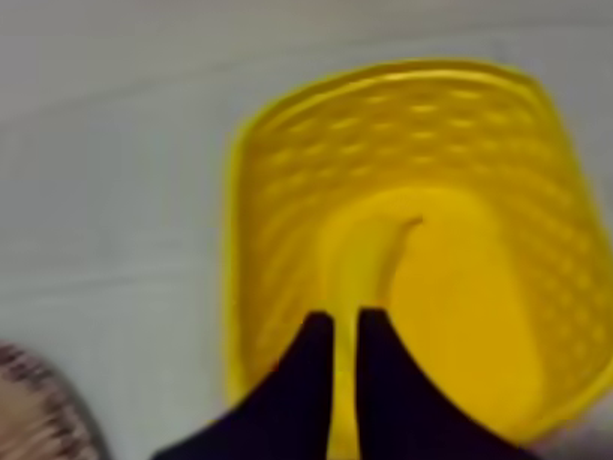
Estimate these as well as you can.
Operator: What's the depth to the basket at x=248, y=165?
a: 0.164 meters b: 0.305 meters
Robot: b
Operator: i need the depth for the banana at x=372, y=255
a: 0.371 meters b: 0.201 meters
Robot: a
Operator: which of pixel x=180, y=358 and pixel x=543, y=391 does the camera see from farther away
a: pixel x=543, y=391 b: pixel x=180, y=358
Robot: b
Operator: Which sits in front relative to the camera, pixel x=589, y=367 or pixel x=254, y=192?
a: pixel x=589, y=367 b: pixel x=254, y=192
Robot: a
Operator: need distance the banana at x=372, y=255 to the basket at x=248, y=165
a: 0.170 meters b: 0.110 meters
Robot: b
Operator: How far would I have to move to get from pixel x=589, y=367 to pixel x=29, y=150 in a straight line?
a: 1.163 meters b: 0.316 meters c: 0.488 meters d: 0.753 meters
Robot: c
